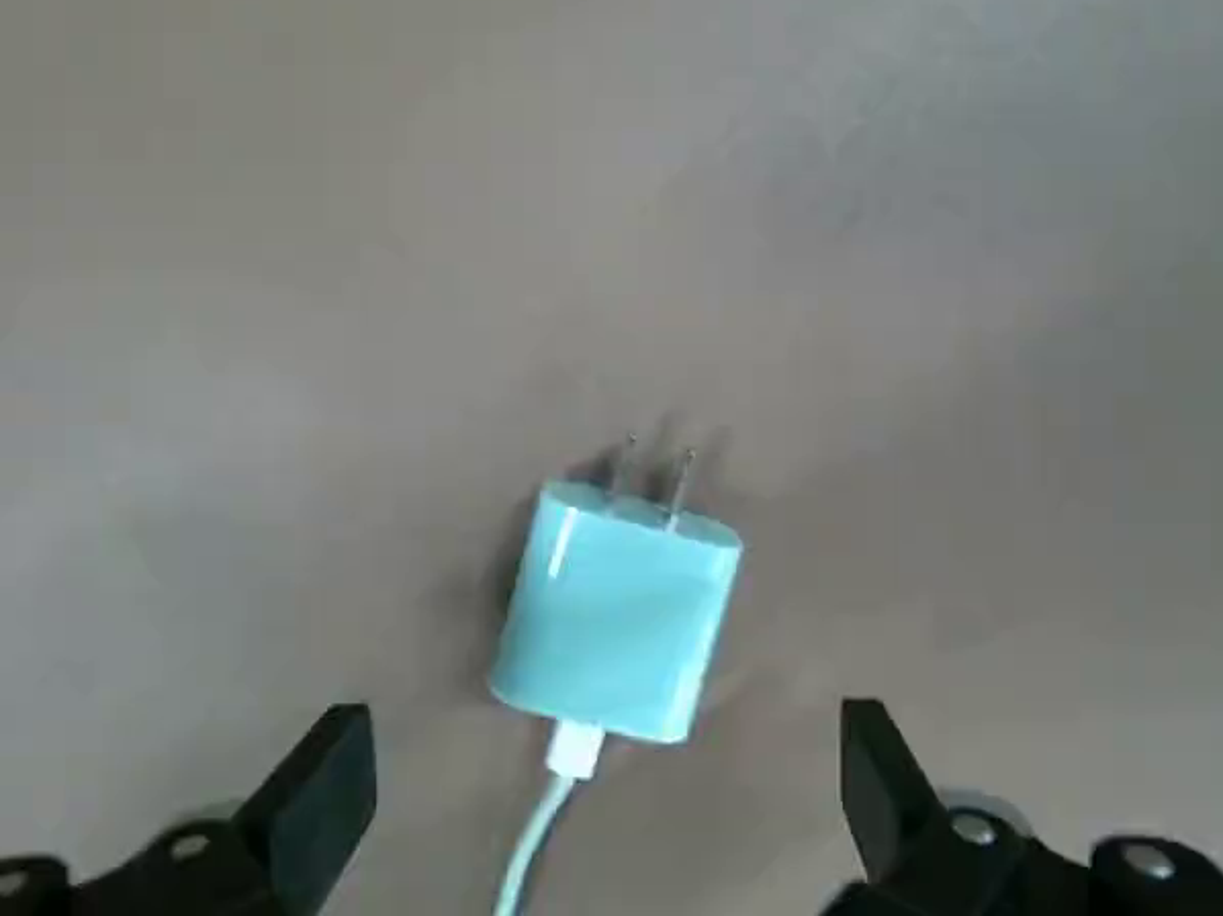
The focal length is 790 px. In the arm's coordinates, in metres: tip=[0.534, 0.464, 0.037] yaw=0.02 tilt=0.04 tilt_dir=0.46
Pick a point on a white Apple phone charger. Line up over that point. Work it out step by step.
White Apple phone charger: at (614, 606)
Where the gripper would land: (614, 699)
Error right in the image: about 0.000 m
Error up in the image: about 0.020 m
Image right, in the arm's axes = (cos(yaw), sin(yaw)) = (cos(0.02), sin(0.02)) = (1.000, 0.020)
Image up, in the arm's axes = (-sin(yaw), cos(yaw)) = (-0.020, 1.000)
Move = error right * image right + error up * image up = 0.000 * (1.000, 0.020) + 0.020 * (-0.020, 1.000) = (0.000, 0.020) m
Goal = tip + move = (0.534, 0.464) + (0.000, 0.020) = (0.534, 0.484) m
Distance to move = sqrt(0.000^2 + 0.020^2) = 0.02000 m
Lined up before the move (within 0.02 m)? 0.02000 >= 0.02, so no
